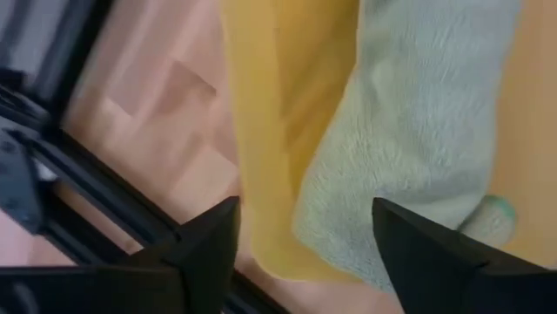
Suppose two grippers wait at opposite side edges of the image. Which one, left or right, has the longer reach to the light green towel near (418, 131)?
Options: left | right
left
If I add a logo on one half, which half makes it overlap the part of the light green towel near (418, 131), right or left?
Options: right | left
right
